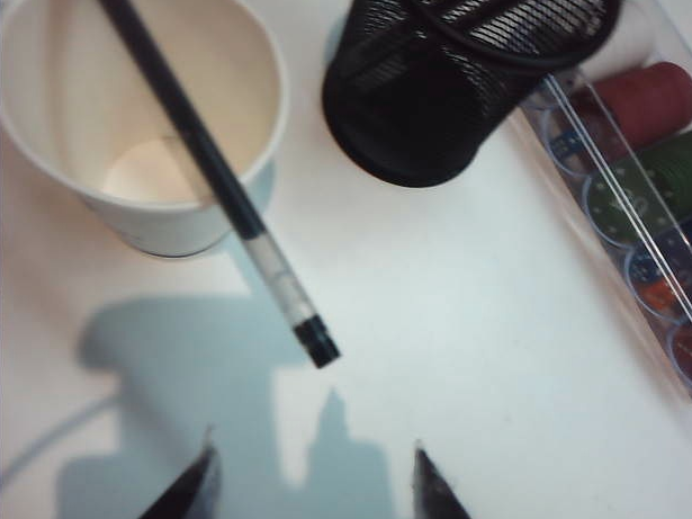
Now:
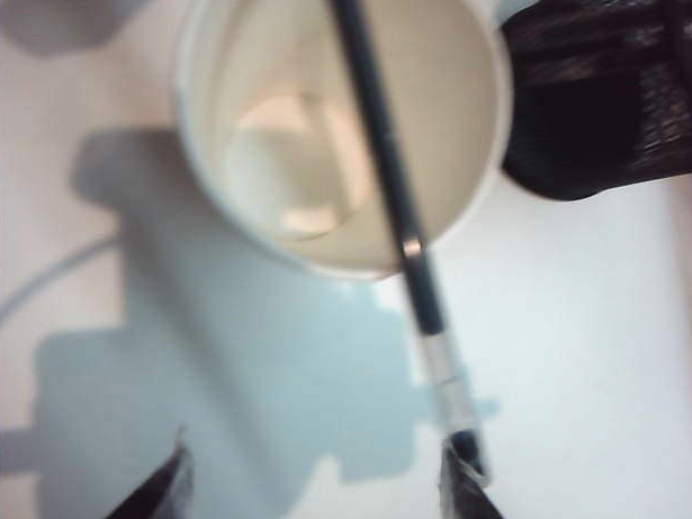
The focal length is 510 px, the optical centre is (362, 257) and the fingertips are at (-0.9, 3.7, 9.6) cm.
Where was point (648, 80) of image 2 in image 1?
[454, 56]
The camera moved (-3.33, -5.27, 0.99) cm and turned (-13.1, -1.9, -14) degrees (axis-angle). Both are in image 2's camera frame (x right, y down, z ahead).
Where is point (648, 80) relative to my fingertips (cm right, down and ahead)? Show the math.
In image 1: (454, 56)
Lens distortion: small
Corrected for the turn = (454, 56) rotated by (13.1, 1.9, 14) degrees = (552, -60)
Parallax in y = -60 − 80 = -140 px
Pixels from centre = -60 − 257 = -317 px
Depth = (focal length × move down − pixels from centre × move ahead) / parallax = (510 × (-5.27) − (-317) × 0.99) / (-140) = (-2687.7 − (-313.83)) / (-140) = -2373.87 / (-140) = 17.0 cm
Right of the camera = (x − centre x) × depth / focal length = (648 − 362) × 17.0 / 510 = 9.5 cm
Down from the camera = (y − centre y) × depth / focal length = (80 − 257) × 17.0 / 510 = -5.9 cm
Offset = (right, down, depth) − fingertips = (9.5, -5.9, 17.0) − (-0.9, 3.7, 9.6) = (10.4, -9.6, 7.4) cm
Would the fingertips close on that exact spot? no
